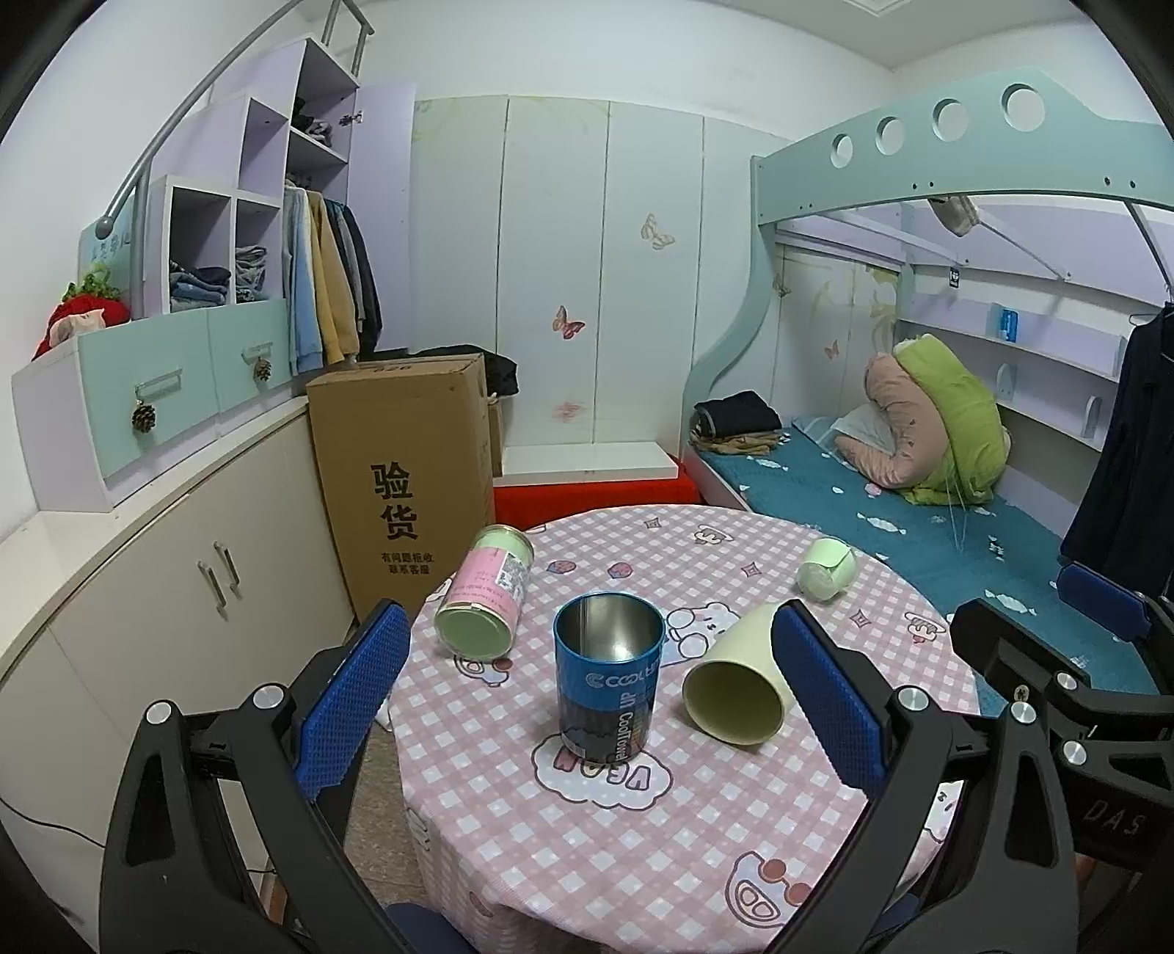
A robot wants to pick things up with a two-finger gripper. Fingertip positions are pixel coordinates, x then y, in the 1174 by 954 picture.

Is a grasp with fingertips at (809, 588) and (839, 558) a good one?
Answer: Yes

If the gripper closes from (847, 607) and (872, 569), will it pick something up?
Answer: No

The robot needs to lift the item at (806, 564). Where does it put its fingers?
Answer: [[795, 561], [859, 579]]

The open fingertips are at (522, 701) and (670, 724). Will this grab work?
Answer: No

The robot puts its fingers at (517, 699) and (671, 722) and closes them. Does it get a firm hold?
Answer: No

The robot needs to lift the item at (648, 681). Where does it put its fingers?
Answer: [[539, 660], [677, 665]]

